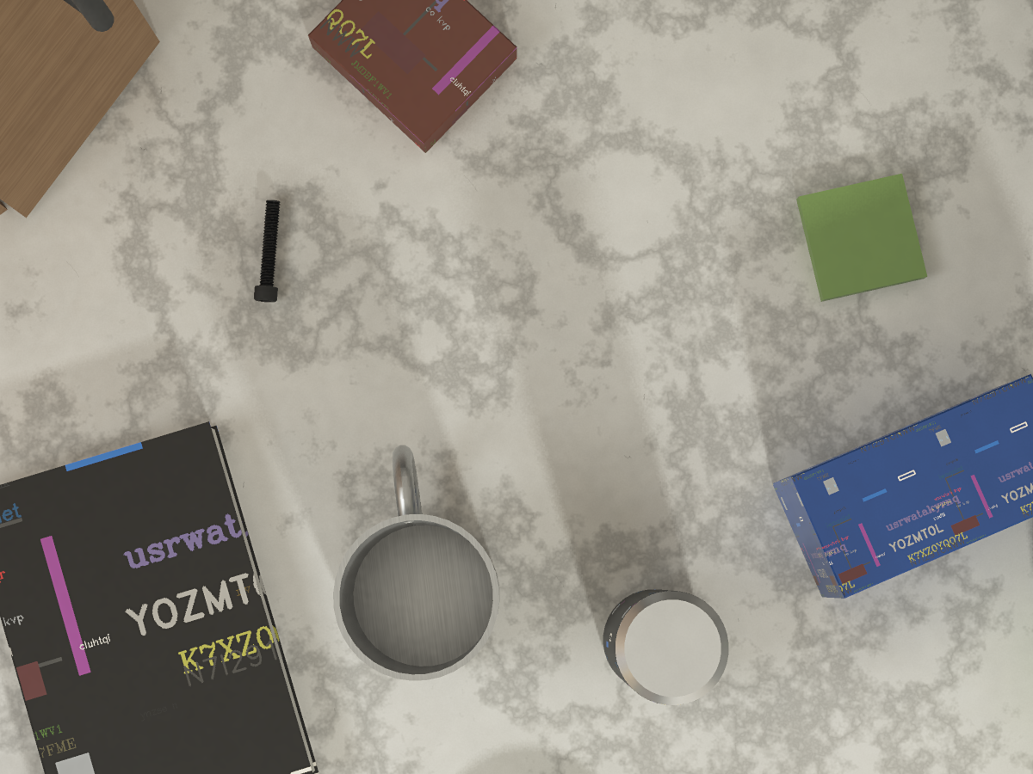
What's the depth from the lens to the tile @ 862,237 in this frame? 1.135 meters
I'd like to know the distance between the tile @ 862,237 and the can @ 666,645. 0.271 meters
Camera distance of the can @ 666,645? 0.991 meters
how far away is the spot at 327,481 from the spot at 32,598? 0.163 meters
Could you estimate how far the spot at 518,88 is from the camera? 1.150 meters
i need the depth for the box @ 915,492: 1.054 meters
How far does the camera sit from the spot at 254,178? 1.145 meters
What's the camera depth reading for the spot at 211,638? 1.094 meters
